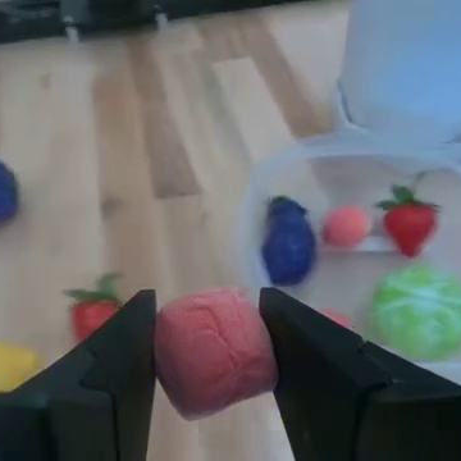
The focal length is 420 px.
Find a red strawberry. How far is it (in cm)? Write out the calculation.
Position in the image: (411, 218)
Edge pixels: (387, 201), (428, 237)
Size in the image = sqrt((428 - 387)^2 + (237 - 201)^2) = 55 px
Real size: about 3.5 cm
Depth = focal length * real size / size in the image = 420 * 3.5 / 55 = 26.7 cm
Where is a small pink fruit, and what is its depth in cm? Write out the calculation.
Position in the image: (348, 223)
Edge pixels: (323, 227), (370, 227)
Size in the image = 370 - 323 = 47 px
Real size: about 3.0 cm
Depth = focal length * real size / size in the image = 420 * 3.0 / 47 = 26.8 cm
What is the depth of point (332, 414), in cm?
6.8
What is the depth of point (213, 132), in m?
0.381
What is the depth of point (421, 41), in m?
0.262
